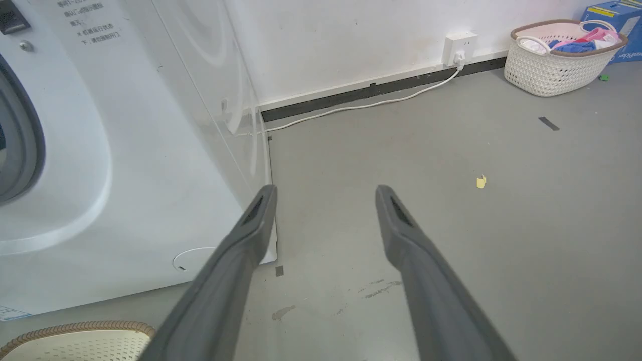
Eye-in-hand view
**Question:** For this image, determine the depth of the point at (278, 149). Answer in centimetres.
**Answer:** roughly 77.4cm

**Question:** Report the point-to-point distance between the yellow scrap at (481, 181) and the point at (500, 199). Answer in centimetres.
**Answer:** roughly 5.8cm

**Question:** Depth of the yellow scrap at (481, 181) from the viewer? Answer in centimetres.
**Answer:** roughly 58.5cm

**Question:** Which is nearer to us in this shot, the point at (448, 98) or the point at (211, 203)?
**Answer:** the point at (211, 203)

**Question:** In this picture, how far from the camera is the point at (427, 135)? Answer in centimetres.
**Answer:** roughly 71.4cm

